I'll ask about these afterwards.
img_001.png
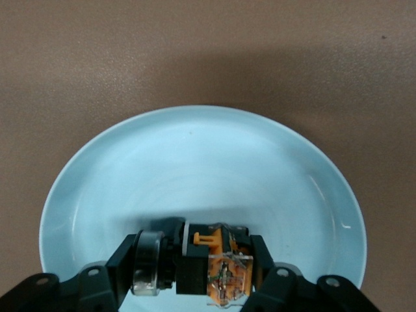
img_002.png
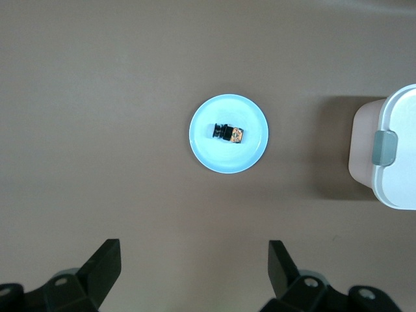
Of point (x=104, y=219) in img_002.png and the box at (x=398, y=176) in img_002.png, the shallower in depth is the box at (x=398, y=176) in img_002.png.
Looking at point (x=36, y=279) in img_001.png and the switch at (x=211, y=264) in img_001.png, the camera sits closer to point (x=36, y=279) in img_001.png.
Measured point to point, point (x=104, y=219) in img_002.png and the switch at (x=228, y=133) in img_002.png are 0.380 m apart.
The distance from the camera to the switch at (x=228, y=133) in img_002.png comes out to 0.578 m.
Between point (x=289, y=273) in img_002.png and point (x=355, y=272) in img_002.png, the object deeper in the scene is point (x=355, y=272) in img_002.png.
